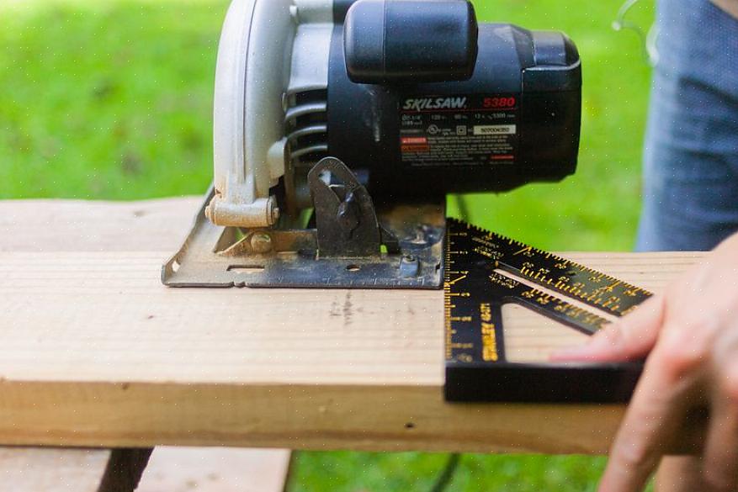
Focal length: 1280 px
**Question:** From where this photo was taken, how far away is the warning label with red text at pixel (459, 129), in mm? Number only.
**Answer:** 819

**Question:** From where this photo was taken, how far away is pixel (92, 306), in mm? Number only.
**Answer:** 730

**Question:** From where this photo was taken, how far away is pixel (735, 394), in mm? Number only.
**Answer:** 606

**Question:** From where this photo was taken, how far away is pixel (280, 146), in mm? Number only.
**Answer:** 808

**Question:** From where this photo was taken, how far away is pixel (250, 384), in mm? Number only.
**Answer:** 660

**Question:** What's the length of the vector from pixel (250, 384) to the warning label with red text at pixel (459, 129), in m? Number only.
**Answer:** 0.247

